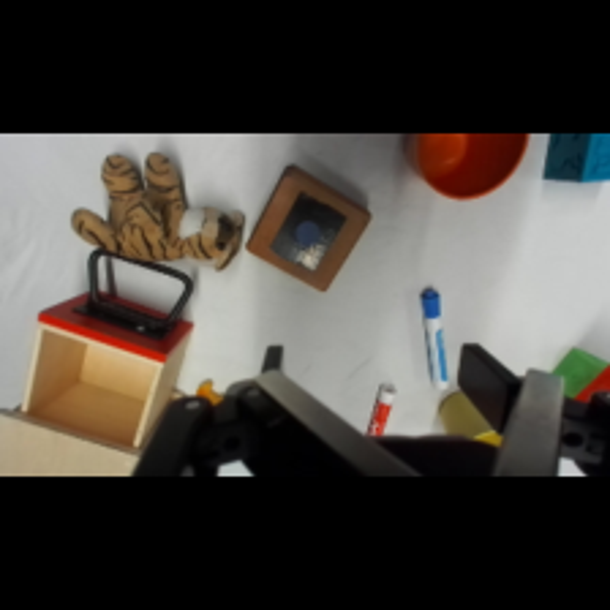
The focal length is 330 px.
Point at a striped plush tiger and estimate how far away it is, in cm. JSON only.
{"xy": [148, 224], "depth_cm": 28.3}
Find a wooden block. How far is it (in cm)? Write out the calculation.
Position in the image: (300, 189)
Edge pixels: (285, 271), (331, 188)
Apparent size = sqrt((331 - 285)^2 + (271 - 188)^2) = 95 px
Physical size ≈ 8.8 cm
Distance = focal length * physical size / apparent size = 330 * 8.8 / 95 = 30.6 cm
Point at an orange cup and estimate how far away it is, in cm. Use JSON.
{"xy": [458, 167], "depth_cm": 30.4}
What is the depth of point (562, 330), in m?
0.377
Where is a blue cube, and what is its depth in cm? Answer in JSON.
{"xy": [575, 156], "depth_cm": 27.6}
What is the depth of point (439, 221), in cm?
33.6
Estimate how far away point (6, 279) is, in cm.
37.2
